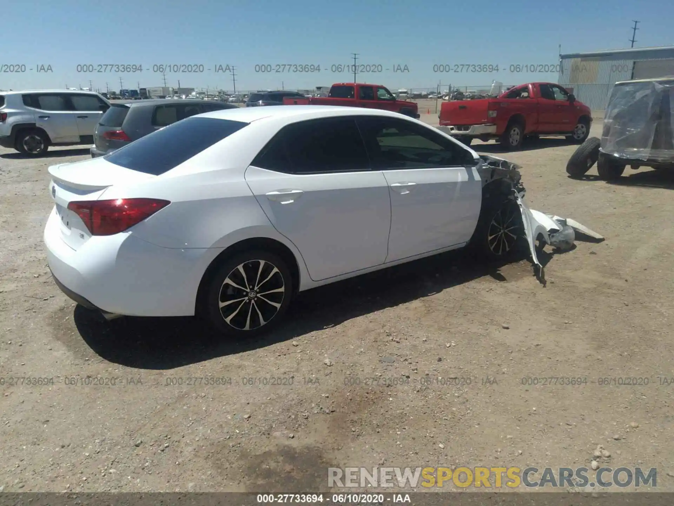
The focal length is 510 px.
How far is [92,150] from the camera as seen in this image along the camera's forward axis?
9.72 meters

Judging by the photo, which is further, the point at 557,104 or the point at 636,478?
the point at 557,104

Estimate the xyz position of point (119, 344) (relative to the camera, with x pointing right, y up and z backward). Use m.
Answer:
(-1.59, -0.67, -3.75)

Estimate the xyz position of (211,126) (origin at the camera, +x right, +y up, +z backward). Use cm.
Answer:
(-98, 98, -398)

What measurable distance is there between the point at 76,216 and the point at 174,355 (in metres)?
1.15

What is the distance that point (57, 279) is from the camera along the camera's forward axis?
3607 mm

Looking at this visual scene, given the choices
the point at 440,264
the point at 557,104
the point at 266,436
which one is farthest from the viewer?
the point at 557,104

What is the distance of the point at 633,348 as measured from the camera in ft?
12.5

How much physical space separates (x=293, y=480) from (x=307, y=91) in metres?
51.4

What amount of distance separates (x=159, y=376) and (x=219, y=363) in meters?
0.40

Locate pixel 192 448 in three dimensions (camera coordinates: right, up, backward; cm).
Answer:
(-77, -104, -274)

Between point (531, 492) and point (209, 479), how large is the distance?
1568 mm

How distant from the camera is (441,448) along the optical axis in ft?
9.05

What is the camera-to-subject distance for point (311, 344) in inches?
149

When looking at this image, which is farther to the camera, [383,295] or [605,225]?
[605,225]

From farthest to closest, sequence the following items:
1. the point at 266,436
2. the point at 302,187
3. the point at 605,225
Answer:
the point at 605,225 > the point at 302,187 > the point at 266,436

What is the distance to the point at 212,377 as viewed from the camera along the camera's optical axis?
11.0ft

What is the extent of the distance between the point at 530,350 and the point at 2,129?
49.4ft

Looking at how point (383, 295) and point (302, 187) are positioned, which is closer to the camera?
point (302, 187)

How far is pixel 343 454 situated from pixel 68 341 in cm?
232

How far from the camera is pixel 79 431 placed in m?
2.87

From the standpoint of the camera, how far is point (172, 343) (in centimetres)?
378

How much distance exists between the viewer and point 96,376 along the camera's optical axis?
3361 mm
